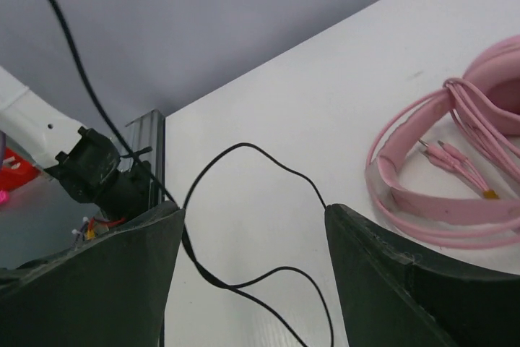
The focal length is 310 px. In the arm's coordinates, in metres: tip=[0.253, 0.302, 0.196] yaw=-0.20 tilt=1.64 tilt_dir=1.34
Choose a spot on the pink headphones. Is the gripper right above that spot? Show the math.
Pink headphones: pixel (505, 101)
Going straight down, the gripper lands at: (343, 332)
Error right in the image ≈ 0.201 m
Error up in the image ≈ 0.163 m
Image right, in the arm's axes = (cos(yaw), sin(yaw)) = (cos(-0.20), sin(-0.20)) = (0.980, -0.199)
Image up, in the arm's axes = (-sin(yaw), cos(yaw)) = (0.199, 0.980)
Move = error right × image right + error up × image up = 0.201 × (0.980, -0.199) + 0.163 × (0.199, 0.980) = (0.229, 0.120) m
Goal = tip + move = (0.253, 0.302) + (0.229, 0.120) = (0.482, 0.422) m
Distance to move = √(0.229² + 0.120²) = 0.259 m
Lined up (within 0.02 m)? 0.259 ≥ 0.02, so no
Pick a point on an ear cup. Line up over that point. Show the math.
Ear cup: pixel (516, 72)
Going straight down, the gripper lands at: (343, 332)
Error right in the image ≈ 0.202 m
Error up in the image ≈ 0.157 m
Image right, in the arm's axes = (cos(yaw), sin(yaw)) = (cos(-0.20), sin(-0.20)) = (0.980, -0.199)
Image up, in the arm's axes = (-sin(yaw), cos(yaw)) = (0.199, 0.980)
Move = error right × image right + error up × image up = 0.202 × (0.980, -0.199) + 0.157 × (0.199, 0.980) = (0.229, 0.114) m
Goal = tip + move = (0.253, 0.302) + (0.229, 0.114) = (0.482, 0.416) m
Distance to move = √(0.229² + 0.114²) = 0.256 m
Lined up before moving (within 0.02 m)? 0.256 ≥ 0.02, so no
